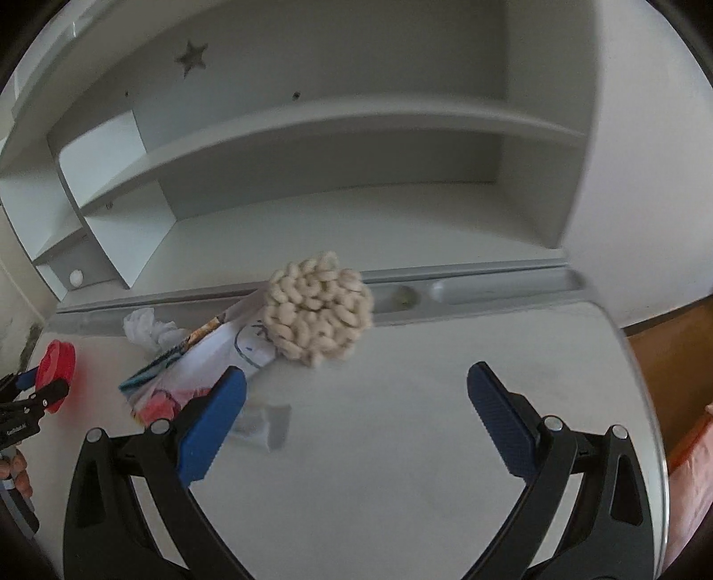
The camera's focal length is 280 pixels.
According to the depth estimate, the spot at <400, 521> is 0.109 m from the camera.
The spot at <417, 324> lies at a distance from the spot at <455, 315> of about 0.031 m.
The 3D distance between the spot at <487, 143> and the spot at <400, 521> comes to 0.388 m.
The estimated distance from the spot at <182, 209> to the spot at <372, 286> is 0.321 m.
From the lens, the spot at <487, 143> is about 0.284 m away.
